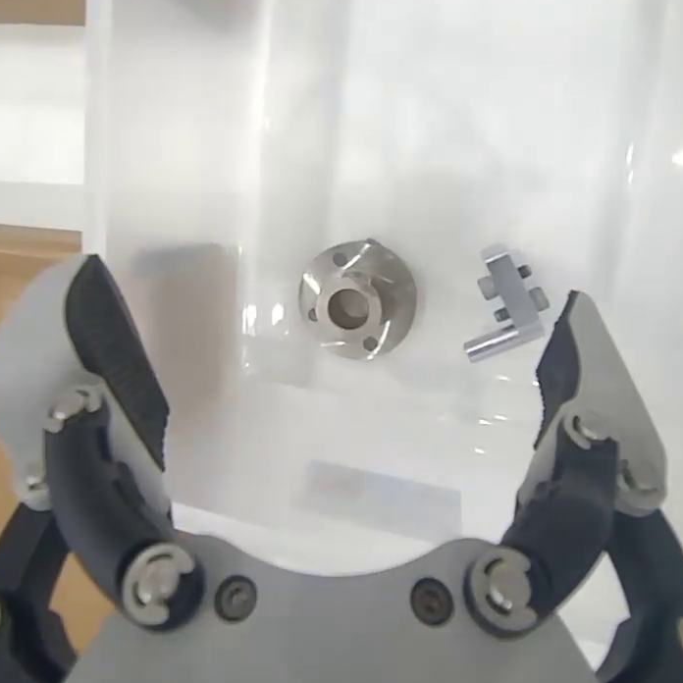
1. Teleop here, how wide is the round metal hub located at 355,293 so I can set the jaws? Tell me briefly.
Maybe 5.0 centimetres.
2. What distance separates the round metal hub located at 355,293 from the small metal bracket located at 508,283? Tell me briefly.
About 6.3 centimetres.
